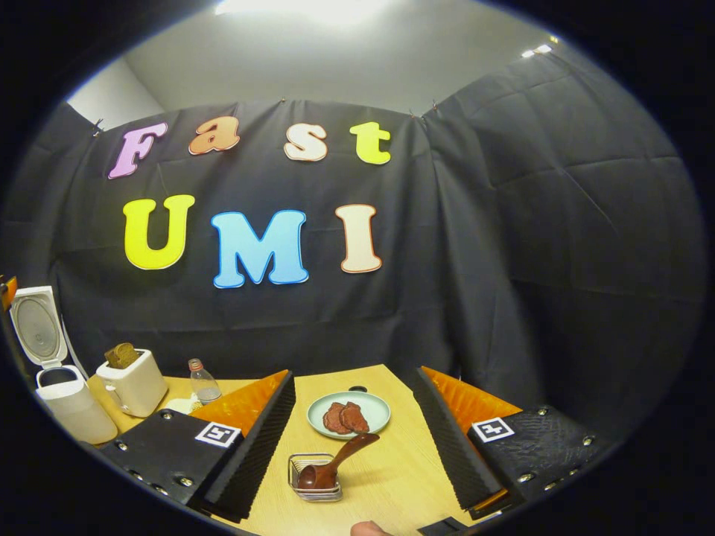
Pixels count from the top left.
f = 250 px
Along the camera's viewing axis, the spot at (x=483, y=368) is 681 millimetres out.
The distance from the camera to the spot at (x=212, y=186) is 760 millimetres.
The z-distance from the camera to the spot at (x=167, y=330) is 664 millimetres.
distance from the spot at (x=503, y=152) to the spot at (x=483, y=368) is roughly 916 millimetres
